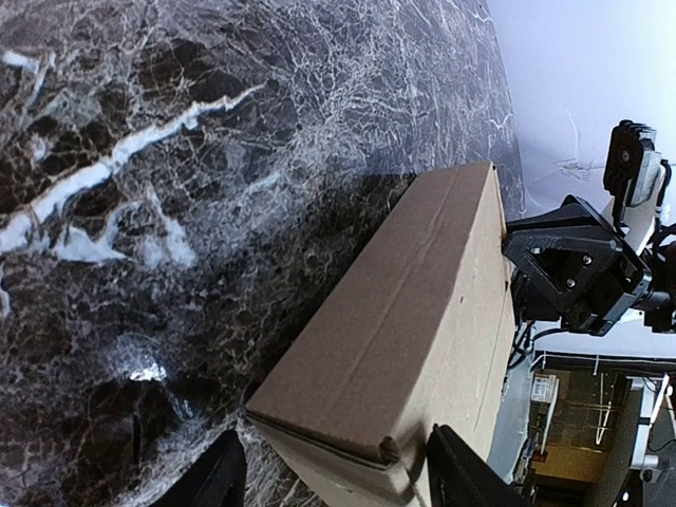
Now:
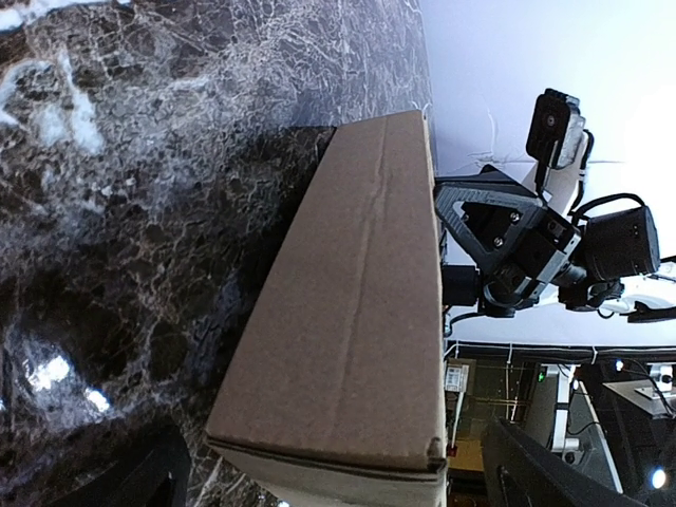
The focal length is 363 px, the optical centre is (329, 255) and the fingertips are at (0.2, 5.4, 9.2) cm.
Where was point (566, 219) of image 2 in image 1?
[640, 257]
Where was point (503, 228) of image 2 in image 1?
[575, 270]
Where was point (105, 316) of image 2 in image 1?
[208, 384]
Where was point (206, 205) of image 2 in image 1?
[287, 285]
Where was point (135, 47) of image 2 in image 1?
[210, 165]
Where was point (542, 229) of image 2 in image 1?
[614, 270]
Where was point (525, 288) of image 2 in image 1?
[591, 324]
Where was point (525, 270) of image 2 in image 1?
[593, 308]
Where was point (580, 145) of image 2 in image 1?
[656, 180]
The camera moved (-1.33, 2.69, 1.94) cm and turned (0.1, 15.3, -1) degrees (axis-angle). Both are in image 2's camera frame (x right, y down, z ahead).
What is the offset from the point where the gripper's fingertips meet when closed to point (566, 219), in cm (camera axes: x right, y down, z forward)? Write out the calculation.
In image 1: (640, 257)
Lens distortion: too large to triangulate
Depth ≈ 23.9 cm
Right of the camera ≈ 18.4 cm
Down from the camera ≈ -2.8 cm
From the fingertips = (right, down, depth) − fingertips = (18.4, -2.8, 23.9) − (0.2, 5.4, 9.2) = (18.2, -8.2, 14.7) cm
Would closing now pinch that exact spot? no
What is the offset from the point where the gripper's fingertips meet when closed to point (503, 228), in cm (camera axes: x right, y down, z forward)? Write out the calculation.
In image 1: (575, 270)
Lens distortion: too large to triangulate
Depth ≈ 23.0 cm
Right of the camera ≈ 12.0 cm
Down from the camera ≈ -1.8 cm
From the fingertips = (right, down, depth) − fingertips = (12.0, -1.8, 23.0) − (0.2, 5.4, 9.2) = (11.8, -7.2, 13.8) cm
Would closing now pinch that exact spot? no
